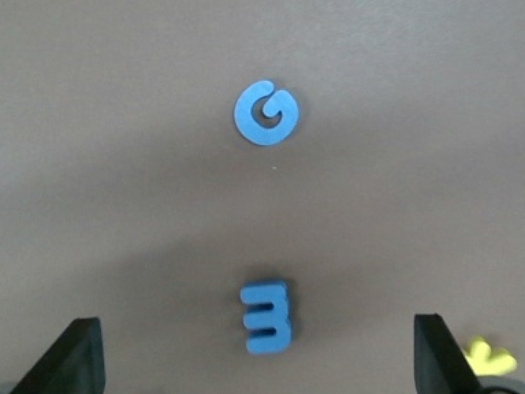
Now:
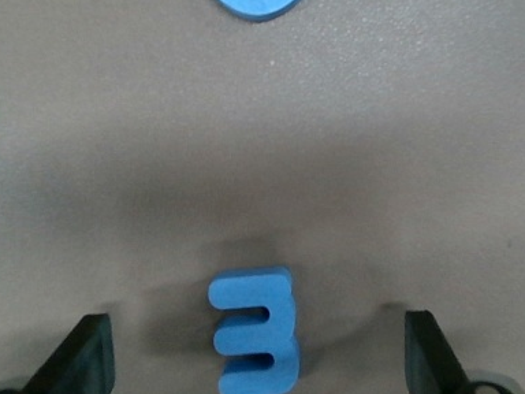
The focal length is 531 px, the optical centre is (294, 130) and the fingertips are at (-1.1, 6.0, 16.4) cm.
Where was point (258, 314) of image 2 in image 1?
[267, 306]
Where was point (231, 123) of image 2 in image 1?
[249, 201]
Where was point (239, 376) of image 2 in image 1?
[258, 340]
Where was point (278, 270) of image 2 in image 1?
[278, 282]
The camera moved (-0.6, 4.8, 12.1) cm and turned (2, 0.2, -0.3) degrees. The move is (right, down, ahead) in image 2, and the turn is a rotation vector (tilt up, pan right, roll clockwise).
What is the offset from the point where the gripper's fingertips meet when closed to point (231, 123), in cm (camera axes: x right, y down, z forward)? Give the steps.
Match in image 1: (249, 201)
Lens distortion: small
With the camera's turn undone = (249, 201) rotated by (-2, -0.2, 0.3) degrees = (246, 220)
Disparity in y = 220 − 123 = 97 px
Pixels from centre = 220 − 130 = 90 px
Depth = (focal length × move down − pixels from centre × move ahead) ÷ disparity = (531 × 4.8 − 90 × 12.1) ÷ 97 = (2548.8 − 1089) ÷ 97 = 1459.8 ÷ 97 = 15.0 cm
Right of the camera = (x − centre x) × depth ÷ focal length = (231 − 294) × 15.0 ÷ 531 = -1.8 cm
Down from the camera = (y − centre y) × depth ÷ focal length = (123 − 130) × 15.0 ÷ 531 = -0.2 cm
From the fingertips = (right, down, depth) − fingertips = (-1.8, -0.2, 15.0) − (-1.1, 6.0, 16.4) = (-0.7, -6.2, -1.4) cm
Would the fingertips close on that exact spot? no
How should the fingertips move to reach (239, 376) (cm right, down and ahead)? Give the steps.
Match in image 1: (258, 340)
Lens distortion: small, but the shift is too small to rely on once the turn is undone
Depth ≈ 14.4 cm
Right of the camera = (x − centre x) × depth ÷ focal length = (239 − 294) × 14.4 ÷ 531 = -1.5 cm
Down from the camera = (y − centre y) × depth ÷ focal length = (376 − 130) × 14.4 ÷ 531 = 6.7 cm
From the fingertips = (right, down, depth) − fingertips = (-1.5, 6.7, 14.4) − (-1.1, 6.0, 16.4) = (-0.4, 0.7, -2.0) cm
Would the fingertips close on that exact spot? yes
